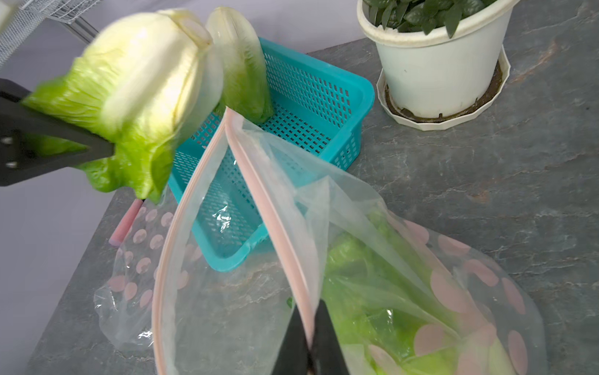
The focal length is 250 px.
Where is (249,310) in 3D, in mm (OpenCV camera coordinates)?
(-69, 159, 352)

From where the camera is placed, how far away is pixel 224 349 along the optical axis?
1.137ft

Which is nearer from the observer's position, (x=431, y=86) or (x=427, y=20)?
(x=427, y=20)

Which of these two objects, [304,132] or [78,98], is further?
[304,132]

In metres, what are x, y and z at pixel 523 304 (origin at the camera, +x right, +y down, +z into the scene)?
(0.206, 0.100, 0.223)

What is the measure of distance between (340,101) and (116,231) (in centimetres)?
52.4

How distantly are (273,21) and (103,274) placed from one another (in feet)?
2.00

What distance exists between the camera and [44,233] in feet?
1.90

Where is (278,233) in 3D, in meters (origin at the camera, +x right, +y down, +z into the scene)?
(-0.007, 0.015, 0.087)

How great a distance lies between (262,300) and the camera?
0.35m

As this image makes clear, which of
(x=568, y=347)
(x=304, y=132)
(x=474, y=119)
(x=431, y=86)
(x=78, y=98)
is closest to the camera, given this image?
(x=78, y=98)

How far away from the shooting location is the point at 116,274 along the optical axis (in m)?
0.50

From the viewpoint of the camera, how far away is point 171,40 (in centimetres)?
17.7

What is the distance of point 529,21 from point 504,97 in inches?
5.10

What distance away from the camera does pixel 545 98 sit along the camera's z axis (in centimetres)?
28.3

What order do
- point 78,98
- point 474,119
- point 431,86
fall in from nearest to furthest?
point 78,98
point 431,86
point 474,119

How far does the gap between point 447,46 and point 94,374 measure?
674mm

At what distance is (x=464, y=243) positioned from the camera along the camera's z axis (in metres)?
0.27

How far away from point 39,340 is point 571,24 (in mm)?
1052

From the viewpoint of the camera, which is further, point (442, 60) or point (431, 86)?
point (431, 86)

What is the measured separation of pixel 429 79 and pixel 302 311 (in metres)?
0.28

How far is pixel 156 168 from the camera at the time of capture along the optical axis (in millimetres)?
217

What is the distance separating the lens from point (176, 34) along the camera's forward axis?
0.585 ft
